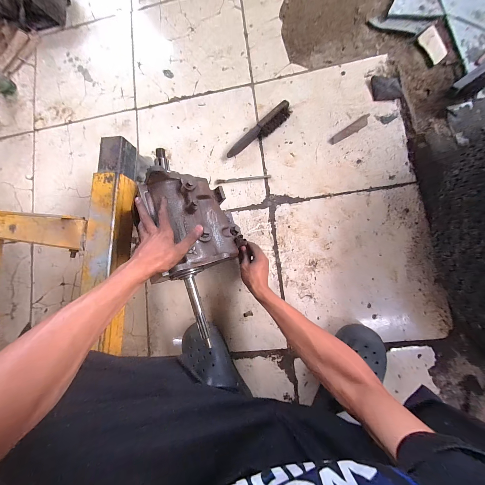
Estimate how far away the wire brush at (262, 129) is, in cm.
63.4
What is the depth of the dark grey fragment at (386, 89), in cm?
60.3
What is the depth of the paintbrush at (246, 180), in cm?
63.9
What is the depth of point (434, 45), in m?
0.596
